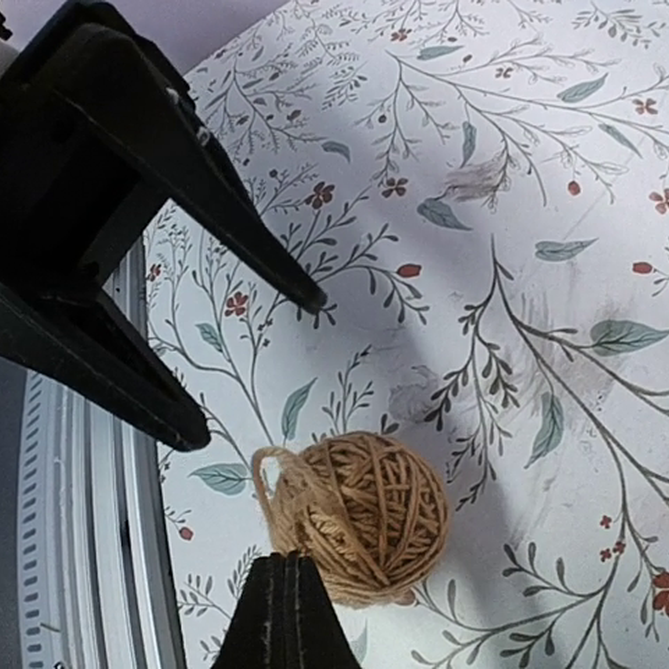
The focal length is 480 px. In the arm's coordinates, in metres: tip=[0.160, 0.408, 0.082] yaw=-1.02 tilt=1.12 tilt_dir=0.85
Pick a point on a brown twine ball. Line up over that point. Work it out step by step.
Brown twine ball: pixel (357, 502)
Going straight down, the gripper lands at: (341, 580)
Error right in the image: about 0.008 m
Error up in the image: about 0.019 m
Image right, in the arm's axes = (cos(yaw), sin(yaw)) = (cos(-1.02), sin(-1.02)) = (0.523, -0.852)
Image up, in the arm's axes = (-sin(yaw), cos(yaw)) = (0.852, 0.523)
Move = error right * image right + error up * image up = 0.008 * (0.523, -0.852) + 0.019 * (0.852, 0.523) = (0.020, 0.003) m
New position = tip + move = (0.160, 0.408) + (0.020, 0.003) = (0.180, 0.411) m
Distance to move = sqrt(0.020^2 + 0.003^2) = 0.02022 m
Lined up already (within 0.02 m)? 0.02022 >= 0.02, so no
